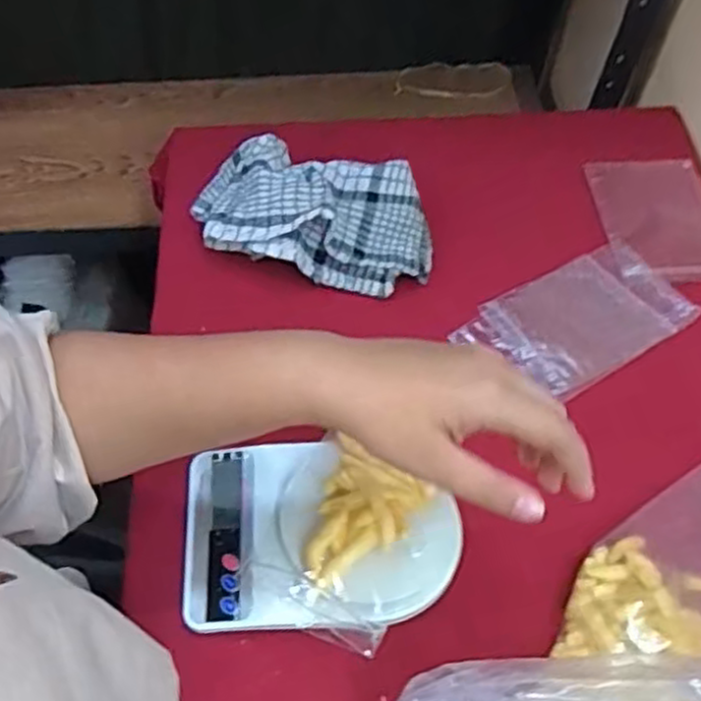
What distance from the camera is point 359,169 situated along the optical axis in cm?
65.7

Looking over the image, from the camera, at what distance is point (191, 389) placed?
0.37 m

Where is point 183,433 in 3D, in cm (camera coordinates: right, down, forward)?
(-9.2, 4.6, 39.2)

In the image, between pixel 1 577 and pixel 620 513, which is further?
pixel 620 513

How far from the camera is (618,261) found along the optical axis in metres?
0.66

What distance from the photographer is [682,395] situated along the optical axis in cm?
59.0

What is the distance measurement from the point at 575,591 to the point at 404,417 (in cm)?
21.8

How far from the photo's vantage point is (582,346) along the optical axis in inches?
24.08

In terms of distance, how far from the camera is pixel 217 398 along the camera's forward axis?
371 mm

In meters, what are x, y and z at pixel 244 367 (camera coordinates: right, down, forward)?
(-0.055, 0.009, 0.367)

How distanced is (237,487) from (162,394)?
154 millimetres

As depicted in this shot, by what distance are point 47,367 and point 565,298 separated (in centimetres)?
43.6

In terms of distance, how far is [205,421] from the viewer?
384 millimetres

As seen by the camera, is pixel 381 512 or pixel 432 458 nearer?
pixel 432 458

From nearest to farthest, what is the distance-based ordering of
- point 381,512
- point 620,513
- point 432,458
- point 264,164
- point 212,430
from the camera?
point 432,458, point 212,430, point 381,512, point 620,513, point 264,164

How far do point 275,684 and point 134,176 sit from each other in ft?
2.45

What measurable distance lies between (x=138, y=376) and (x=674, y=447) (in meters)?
0.39

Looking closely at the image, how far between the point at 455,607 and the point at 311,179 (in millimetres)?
363

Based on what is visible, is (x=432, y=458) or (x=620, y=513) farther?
(x=620, y=513)

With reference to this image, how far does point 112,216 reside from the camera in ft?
3.13

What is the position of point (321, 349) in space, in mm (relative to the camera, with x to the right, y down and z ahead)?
(-16, 0, 367)

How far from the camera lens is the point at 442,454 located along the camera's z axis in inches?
13.59

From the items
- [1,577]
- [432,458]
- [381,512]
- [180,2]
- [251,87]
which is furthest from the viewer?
[180,2]
